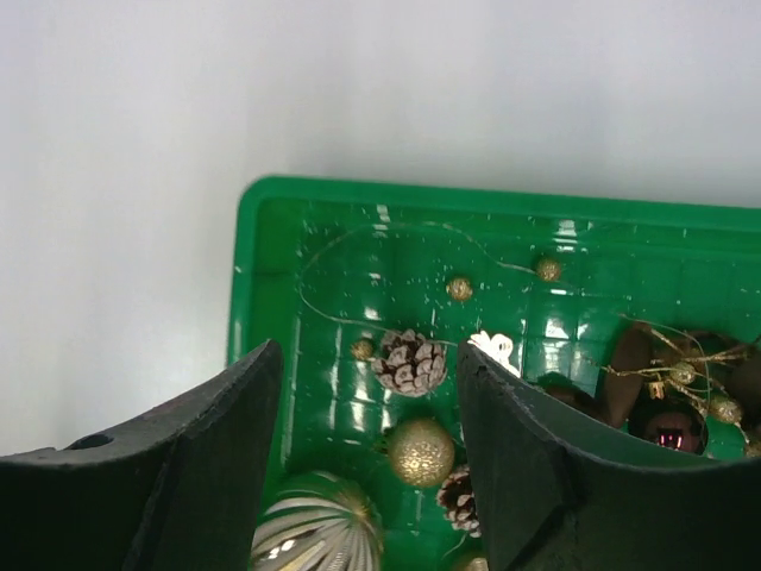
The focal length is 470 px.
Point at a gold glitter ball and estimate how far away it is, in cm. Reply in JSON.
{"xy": [422, 452], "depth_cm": 25.1}
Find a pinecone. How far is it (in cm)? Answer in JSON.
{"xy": [410, 361], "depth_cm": 25.1}
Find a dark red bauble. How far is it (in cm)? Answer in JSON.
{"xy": [666, 426], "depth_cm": 24.0}
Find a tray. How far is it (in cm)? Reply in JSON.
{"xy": [246, 274], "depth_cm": 23.6}
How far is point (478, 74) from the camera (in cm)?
27.8
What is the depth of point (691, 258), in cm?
26.2
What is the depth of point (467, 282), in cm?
27.2
